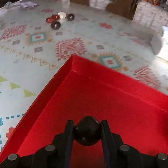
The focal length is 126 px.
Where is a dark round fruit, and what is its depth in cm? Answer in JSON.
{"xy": [87, 133], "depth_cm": 9.7}
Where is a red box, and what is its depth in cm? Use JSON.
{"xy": [128, 100], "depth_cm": 19.4}
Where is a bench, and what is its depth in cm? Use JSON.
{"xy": [16, 51], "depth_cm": 22.2}
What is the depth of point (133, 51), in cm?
30.6
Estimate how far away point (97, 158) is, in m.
0.13
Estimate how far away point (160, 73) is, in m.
0.27
